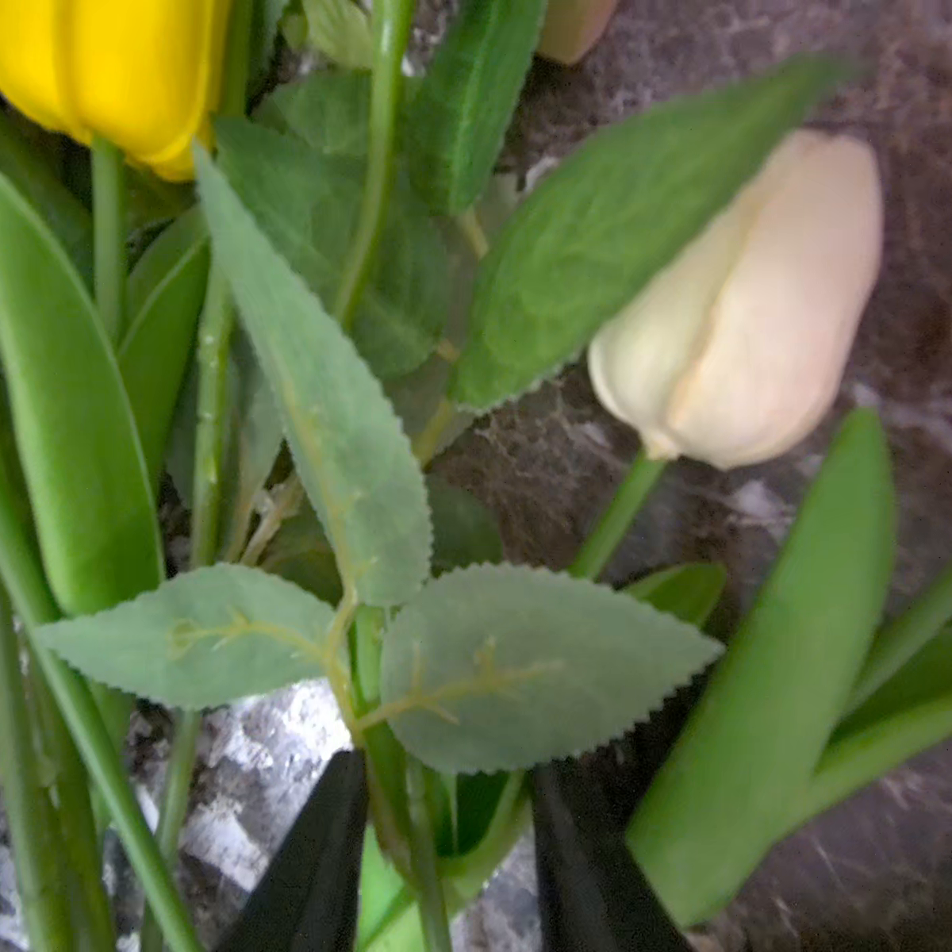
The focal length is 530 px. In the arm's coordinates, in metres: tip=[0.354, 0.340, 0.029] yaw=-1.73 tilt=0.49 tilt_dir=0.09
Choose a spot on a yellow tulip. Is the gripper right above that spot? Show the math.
Yellow tulip: pixel (101, 67)
Where the gripper would land: (454, 741)
Gap right in the image ~ -0.052 m
Gap up in the image ~ 0.109 m
Image right, in the arm's axes = (cos(yaw), sin(yaw)) = (cos(-1.73), sin(-1.73)) = (-0.159, -0.987)
Image up, in the arm's axes = (-sin(yaw), cos(yaw)) = (0.987, -0.159)
Move = gap right * image right + gap up * image up = -0.052 * (-0.159, -0.987) + 0.109 * (0.987, -0.159) = (0.116, 0.034) m
Goal = tip + move = (0.354, 0.340) + (0.116, 0.034) = (0.470, 0.374) m
Distance to move = sqrt(0.116**2 + 0.034**2) = 0.121 m
Lined up (within 0.02 m)? 0.121 >= 0.02, so no
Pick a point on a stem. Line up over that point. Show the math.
Stem: pixel (392, 81)
Where the gripper would land: (454, 741)
Gap right in the image ~ -0.008 m
Gap up in the image ~ 0.109 m
Image right, in the arm's axes = (cos(yaw), sin(yaw)) = (cos(-1.73), sin(-1.73)) = (-0.159, -0.987)
Image up, in the arm's axes = (-sin(yaw), cos(yaw)) = (0.987, -0.159)
Move = gap right * image right + gap up * image up = -0.008 * (-0.159, -0.987) + 0.109 * (0.987, -0.159) = (0.109, -0.009) m
Goal = tip + move = (0.354, 0.340) + (0.109, -0.009) = (0.463, 0.331) m
Distance to move = sqrt(0.109**2 + (-0.009)**2) = 0.109 m
Lined up already (within 0.02 m)? 0.109 >= 0.02, so no
